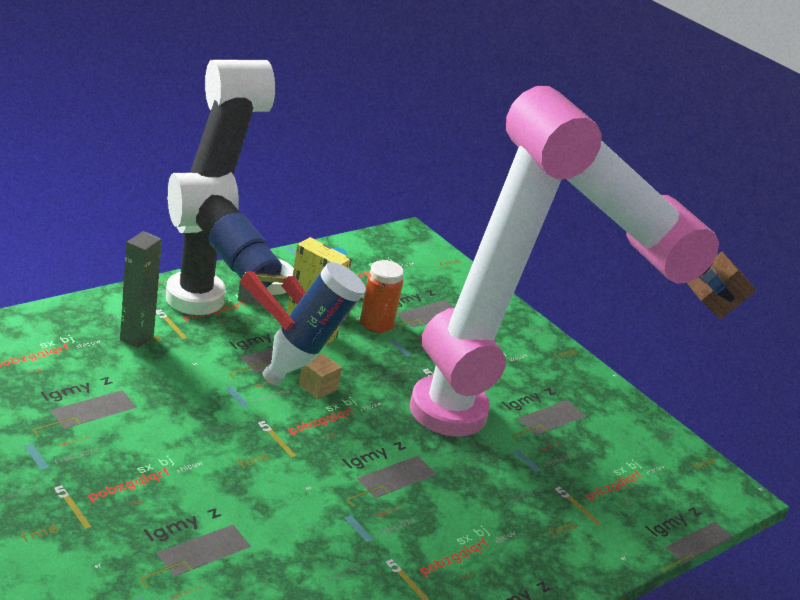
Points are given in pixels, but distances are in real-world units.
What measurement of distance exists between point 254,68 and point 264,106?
0.06 meters

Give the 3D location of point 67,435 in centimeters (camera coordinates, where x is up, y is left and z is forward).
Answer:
(-20.8, 51.0, 184.8)

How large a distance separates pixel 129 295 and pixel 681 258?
0.91 metres

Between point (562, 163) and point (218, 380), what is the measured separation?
0.69 metres

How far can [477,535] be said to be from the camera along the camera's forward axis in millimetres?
1823

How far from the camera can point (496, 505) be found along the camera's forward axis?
1889 mm

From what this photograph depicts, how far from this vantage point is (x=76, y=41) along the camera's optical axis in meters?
4.95

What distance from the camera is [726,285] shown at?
84.52 inches

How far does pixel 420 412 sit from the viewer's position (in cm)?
201.6

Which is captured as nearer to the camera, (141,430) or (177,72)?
(141,430)

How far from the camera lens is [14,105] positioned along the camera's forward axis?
436.4cm

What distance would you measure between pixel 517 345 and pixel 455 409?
1.027 feet

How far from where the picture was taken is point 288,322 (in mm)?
1672

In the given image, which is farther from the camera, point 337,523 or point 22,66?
point 22,66

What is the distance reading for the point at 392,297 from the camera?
2191 mm

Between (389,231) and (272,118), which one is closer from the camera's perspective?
(389,231)

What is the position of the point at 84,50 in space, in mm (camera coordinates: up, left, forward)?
(1012, 1279, 4887)
